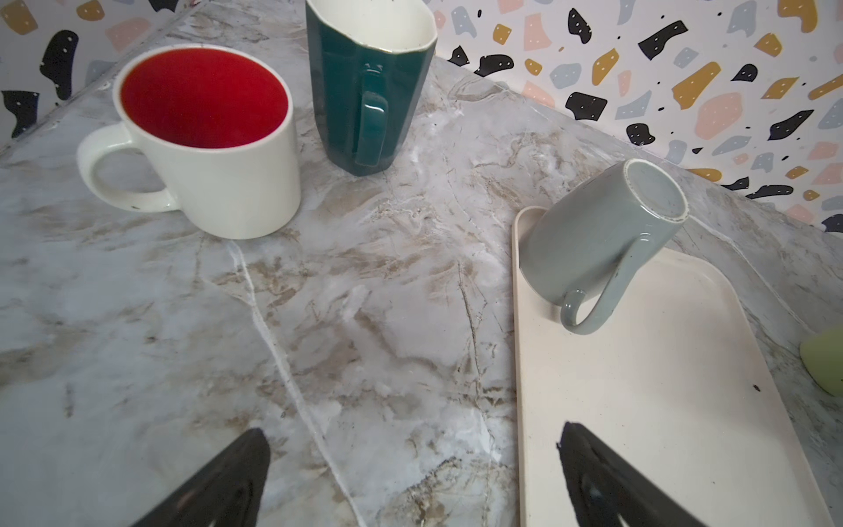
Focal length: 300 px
[request] If a zoomed-in crop is centered on the handle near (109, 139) and I want it on the mug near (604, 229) instead, which way do I slide the crop, right or left?
a) left b) right
[reply] b)
[request] If the box drawn around the mug is expanded until it covers the handle too, which vertical edge of the box stays where it was, the right or left one?
a) right b) left
[reply] a)
[request] When packing items in order from the camera's right side to its left side, would the gripper be packed before the marble?
a) yes b) no
[reply] a)
